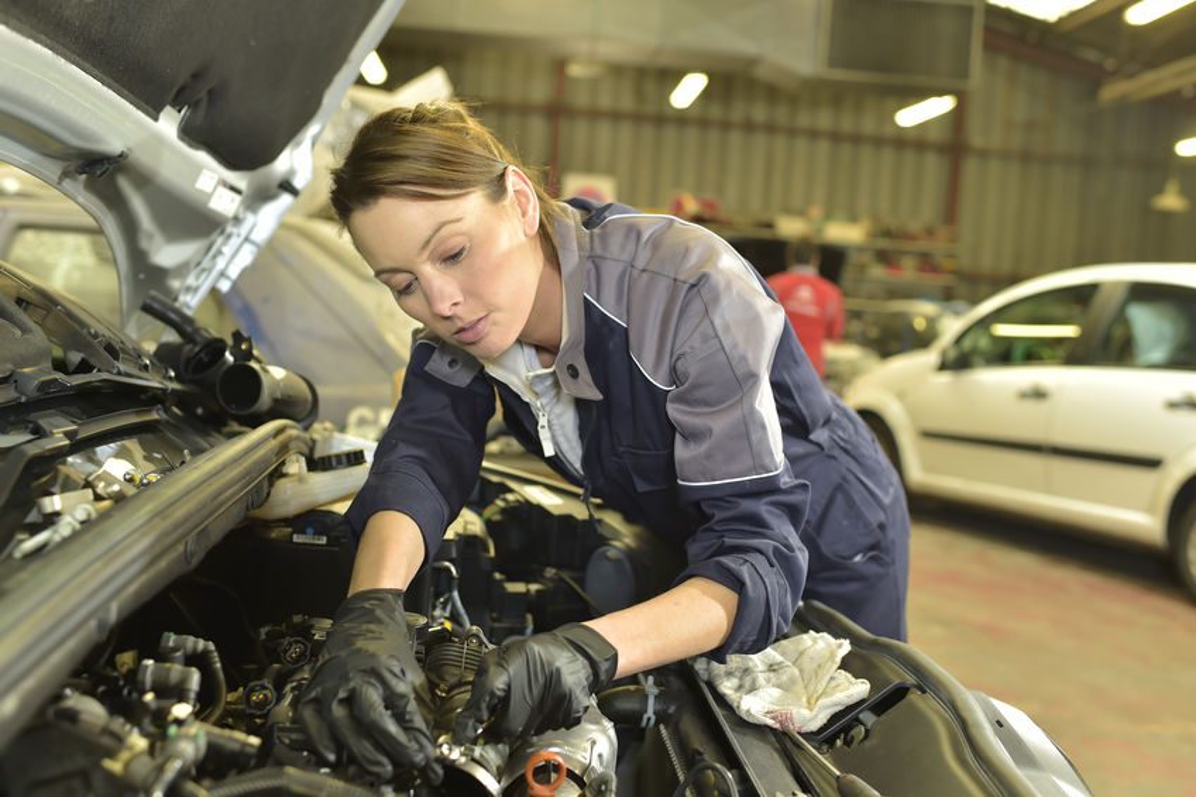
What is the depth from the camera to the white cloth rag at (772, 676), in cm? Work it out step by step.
Edges: (701, 678), (849, 641)
True size across the view: about 19.6 cm
Size in pixels = sqrt((849 - 701)^2 + (678 - 641)^2) = 153 px
Focal length: about 960 px
Depth = focal length * true size / size in pixels = 960 * 19.6 / 153 = 123.0 cm
